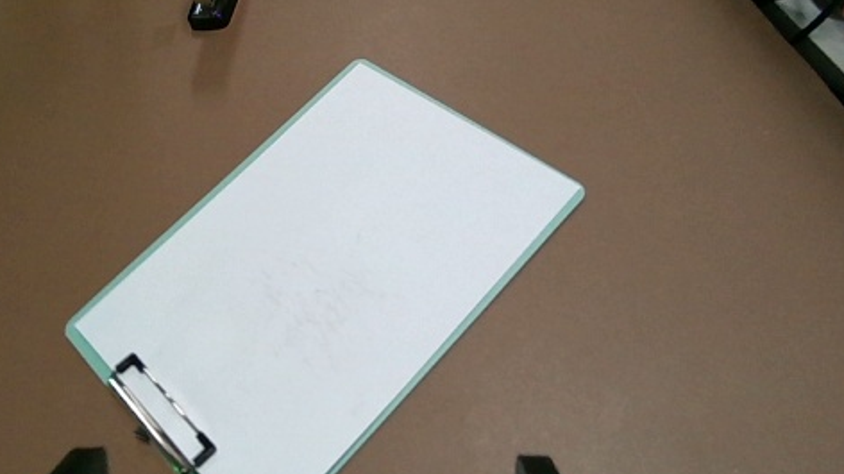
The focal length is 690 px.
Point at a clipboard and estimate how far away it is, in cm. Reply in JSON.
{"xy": [274, 326], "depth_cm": 45.3}
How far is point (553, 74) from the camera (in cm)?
51.7
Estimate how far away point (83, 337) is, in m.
0.483
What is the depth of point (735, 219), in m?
0.425
